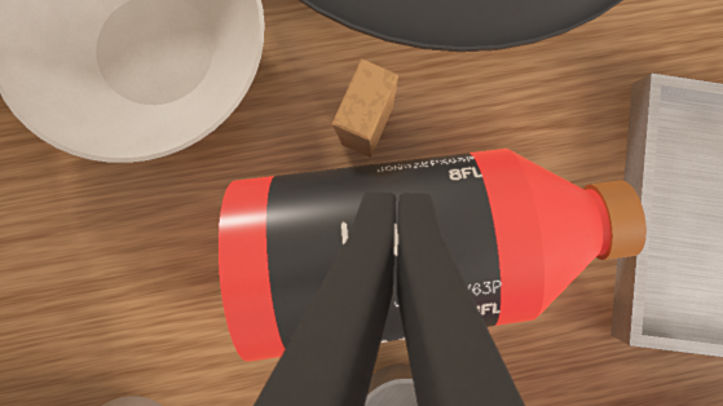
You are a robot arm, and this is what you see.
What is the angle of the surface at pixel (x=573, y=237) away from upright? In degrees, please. 55 deg
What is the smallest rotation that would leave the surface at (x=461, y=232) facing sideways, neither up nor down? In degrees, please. 83 deg
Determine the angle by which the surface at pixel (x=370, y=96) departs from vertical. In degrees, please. 90 deg
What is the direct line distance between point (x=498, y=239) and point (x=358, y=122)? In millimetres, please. 61mm
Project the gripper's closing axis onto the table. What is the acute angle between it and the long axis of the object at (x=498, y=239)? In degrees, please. 9 deg
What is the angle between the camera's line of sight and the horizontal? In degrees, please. 88 deg
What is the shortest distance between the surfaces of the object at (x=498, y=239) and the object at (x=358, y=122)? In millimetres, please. 6mm
